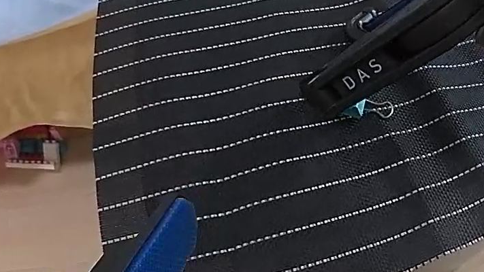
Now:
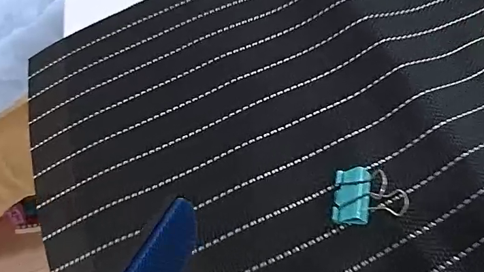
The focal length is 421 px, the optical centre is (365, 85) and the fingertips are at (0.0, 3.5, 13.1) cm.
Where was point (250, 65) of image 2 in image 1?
[289, 10]
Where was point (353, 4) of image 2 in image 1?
out of view
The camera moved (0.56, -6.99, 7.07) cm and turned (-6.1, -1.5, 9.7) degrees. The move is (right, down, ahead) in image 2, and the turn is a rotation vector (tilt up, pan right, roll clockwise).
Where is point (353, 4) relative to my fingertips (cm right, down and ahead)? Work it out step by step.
Same point in image 1: out of view, so can't triangulate
Depth by eye ≈ 26.3 cm
Right of the camera = (x - centre x) × depth / focal length = (353 - 365) × 26.3 / 421 = -0.7 cm
Down from the camera = (y - centre y) × depth / focal length = (4 - 85) × 26.3 / 421 = -5.1 cm
From the fingertips = (right, down, depth) - fingertips = (-0.7, -5.1, 26.3) - (0.0, 3.5, 13.1) = (-0.7, -8.6, 13.2) cm
Between the fingers? no
